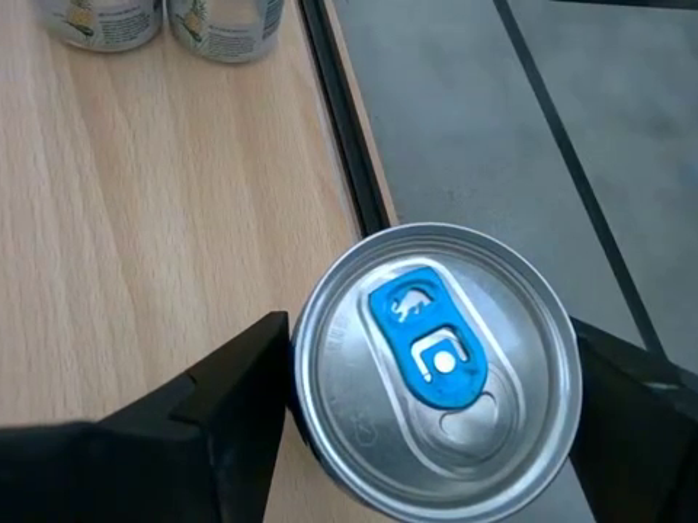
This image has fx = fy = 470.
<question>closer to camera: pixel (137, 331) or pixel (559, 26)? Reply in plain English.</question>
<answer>It's pixel (137, 331).</answer>
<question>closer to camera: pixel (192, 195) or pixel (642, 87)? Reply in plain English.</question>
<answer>It's pixel (192, 195).</answer>
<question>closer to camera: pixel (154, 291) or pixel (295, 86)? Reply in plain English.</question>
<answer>It's pixel (154, 291).</answer>
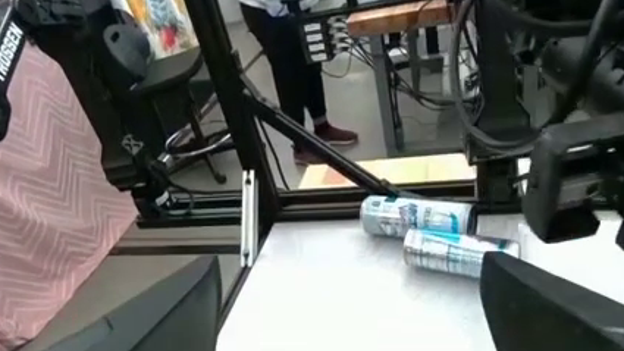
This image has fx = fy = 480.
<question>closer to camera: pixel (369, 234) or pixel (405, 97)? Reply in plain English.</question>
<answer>It's pixel (369, 234).</answer>
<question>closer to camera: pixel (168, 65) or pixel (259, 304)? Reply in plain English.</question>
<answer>It's pixel (259, 304).</answer>
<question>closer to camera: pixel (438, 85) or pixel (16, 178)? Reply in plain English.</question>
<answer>It's pixel (16, 178).</answer>
